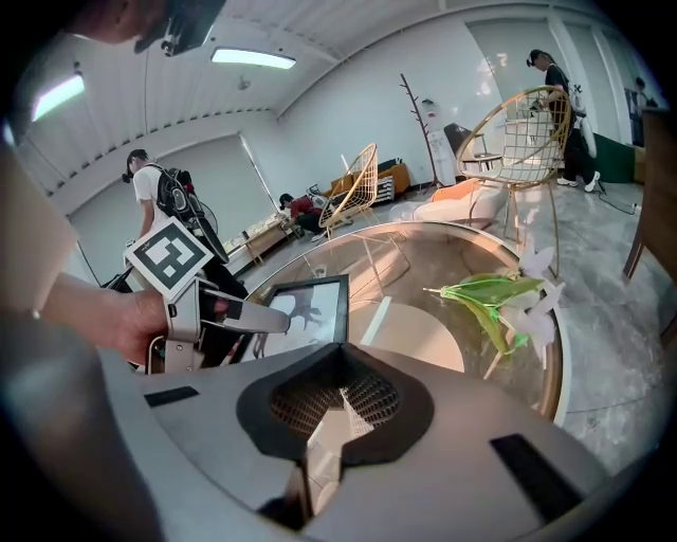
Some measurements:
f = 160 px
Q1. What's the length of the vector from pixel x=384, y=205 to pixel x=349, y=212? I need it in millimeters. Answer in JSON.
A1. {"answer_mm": 1951}

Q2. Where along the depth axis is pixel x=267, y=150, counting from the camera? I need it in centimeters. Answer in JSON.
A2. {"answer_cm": 287.1}

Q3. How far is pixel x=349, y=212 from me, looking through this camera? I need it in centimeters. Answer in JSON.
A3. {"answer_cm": 74.3}

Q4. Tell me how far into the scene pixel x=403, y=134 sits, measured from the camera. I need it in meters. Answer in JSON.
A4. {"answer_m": 2.132}

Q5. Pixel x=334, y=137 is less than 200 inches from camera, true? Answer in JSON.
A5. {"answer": true}

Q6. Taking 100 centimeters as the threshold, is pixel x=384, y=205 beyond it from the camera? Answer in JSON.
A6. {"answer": true}

